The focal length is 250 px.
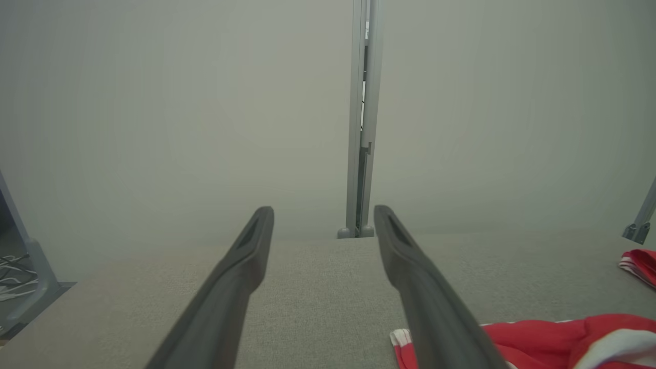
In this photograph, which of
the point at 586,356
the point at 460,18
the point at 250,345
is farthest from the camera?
the point at 460,18

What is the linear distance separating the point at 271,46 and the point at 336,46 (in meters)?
0.156

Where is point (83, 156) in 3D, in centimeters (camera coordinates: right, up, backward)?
(-65.1, 10.9, -64.6)

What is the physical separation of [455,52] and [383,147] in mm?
299

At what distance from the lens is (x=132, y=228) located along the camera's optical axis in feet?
2.420

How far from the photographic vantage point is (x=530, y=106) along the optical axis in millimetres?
690

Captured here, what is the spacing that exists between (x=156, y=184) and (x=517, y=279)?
33.16 inches

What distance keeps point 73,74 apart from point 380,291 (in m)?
0.840

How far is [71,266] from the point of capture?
0.771 metres

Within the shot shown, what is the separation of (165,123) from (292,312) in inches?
23.43

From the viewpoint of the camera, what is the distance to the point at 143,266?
1.378 ft

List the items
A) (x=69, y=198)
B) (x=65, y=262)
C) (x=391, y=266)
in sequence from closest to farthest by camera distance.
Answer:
(x=391, y=266) → (x=69, y=198) → (x=65, y=262)

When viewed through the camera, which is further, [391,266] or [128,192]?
[128,192]

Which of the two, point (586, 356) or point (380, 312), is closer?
point (586, 356)

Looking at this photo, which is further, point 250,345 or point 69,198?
point 69,198

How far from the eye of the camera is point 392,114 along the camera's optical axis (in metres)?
0.686

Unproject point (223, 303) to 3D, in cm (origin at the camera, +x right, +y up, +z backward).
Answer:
(-2.7, -2.8, -6.4)

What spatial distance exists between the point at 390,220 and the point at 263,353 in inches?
9.49

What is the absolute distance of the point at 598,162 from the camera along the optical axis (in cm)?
75.8

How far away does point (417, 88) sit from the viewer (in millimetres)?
663

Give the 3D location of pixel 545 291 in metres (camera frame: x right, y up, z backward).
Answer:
(0.300, -0.132, -0.336)

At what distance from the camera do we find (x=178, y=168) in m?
0.682

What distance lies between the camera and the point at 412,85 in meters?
0.659
